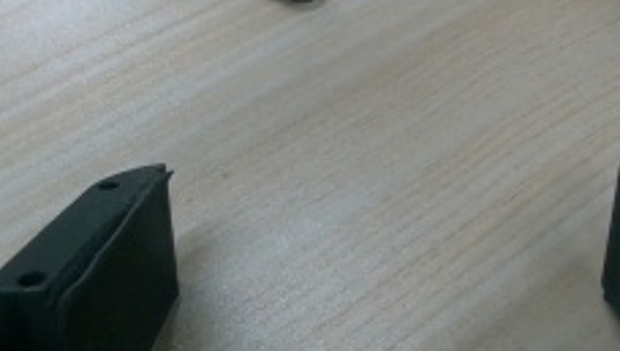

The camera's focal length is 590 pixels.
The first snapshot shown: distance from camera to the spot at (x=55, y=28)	14 cm.
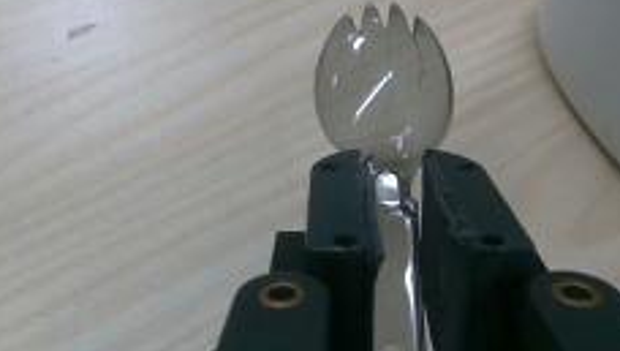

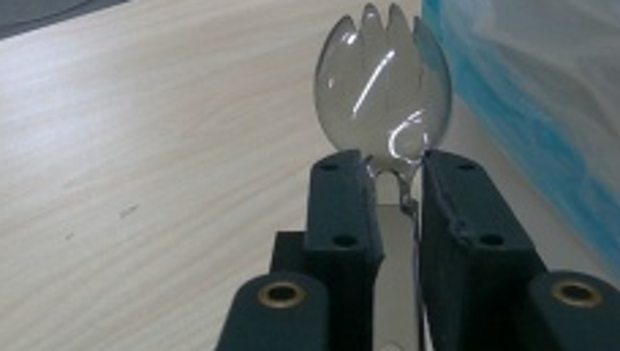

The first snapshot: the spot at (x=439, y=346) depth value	10 cm.
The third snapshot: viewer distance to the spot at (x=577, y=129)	18 cm.
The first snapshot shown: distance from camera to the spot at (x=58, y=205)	12 cm.
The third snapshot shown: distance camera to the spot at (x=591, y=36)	15 cm.
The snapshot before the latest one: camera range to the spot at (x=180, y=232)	17 cm.
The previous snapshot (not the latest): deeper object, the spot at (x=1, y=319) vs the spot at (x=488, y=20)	The spot at (x=488, y=20).
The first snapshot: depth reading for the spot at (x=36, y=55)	14 cm.
